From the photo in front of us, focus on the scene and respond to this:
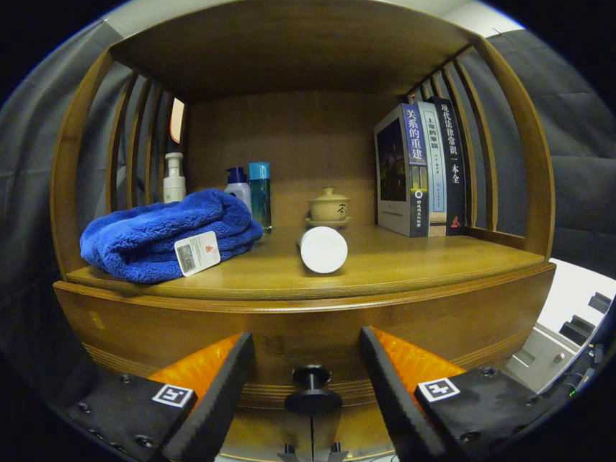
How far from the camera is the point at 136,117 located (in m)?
0.281

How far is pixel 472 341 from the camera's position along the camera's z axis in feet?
0.506

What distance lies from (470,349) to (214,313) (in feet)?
0.749

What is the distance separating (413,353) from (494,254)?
7.83 inches

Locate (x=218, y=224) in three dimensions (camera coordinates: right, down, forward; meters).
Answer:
(-0.093, -0.008, 0.234)

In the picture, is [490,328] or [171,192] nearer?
[490,328]

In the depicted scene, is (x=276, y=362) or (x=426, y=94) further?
(x=426, y=94)

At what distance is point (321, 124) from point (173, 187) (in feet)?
1.188

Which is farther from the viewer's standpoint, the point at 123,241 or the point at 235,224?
the point at 235,224

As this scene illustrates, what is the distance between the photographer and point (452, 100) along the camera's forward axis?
30.9 centimetres

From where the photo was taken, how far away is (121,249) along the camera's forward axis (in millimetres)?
137

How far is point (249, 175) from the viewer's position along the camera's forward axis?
0.423 m

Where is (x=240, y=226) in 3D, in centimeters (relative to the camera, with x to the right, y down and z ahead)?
(-7.6, -0.6, 26.1)

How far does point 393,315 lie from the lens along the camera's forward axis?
146mm

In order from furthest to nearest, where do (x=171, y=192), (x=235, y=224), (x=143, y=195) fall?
(x=171, y=192), (x=143, y=195), (x=235, y=224)

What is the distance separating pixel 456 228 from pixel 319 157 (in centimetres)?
33.8

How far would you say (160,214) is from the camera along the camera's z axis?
188mm

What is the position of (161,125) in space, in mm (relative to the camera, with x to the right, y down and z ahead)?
(-301, -257, 373)

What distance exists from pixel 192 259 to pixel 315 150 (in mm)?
415

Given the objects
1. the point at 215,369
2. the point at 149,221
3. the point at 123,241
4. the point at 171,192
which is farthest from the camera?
the point at 171,192

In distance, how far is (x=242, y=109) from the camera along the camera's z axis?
49.2 cm

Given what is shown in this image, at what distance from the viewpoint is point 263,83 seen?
43.9 centimetres

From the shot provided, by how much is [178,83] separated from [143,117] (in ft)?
0.501
